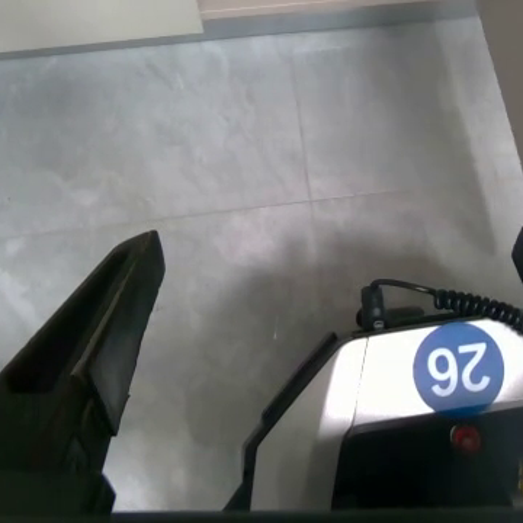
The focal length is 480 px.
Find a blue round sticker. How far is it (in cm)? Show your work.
Location: (458, 358)
Endpoints: (458, 323), (458, 414)
Size in the image = 414 - 323 = 91 px
Physical size ≈ 9.1 cm
Distance from the camera = focal length · physical size / size in the image = 480 · 9.1 / 91 = 48.0 cm
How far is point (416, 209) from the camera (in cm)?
75.0
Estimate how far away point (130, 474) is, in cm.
71.3
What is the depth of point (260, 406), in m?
0.724
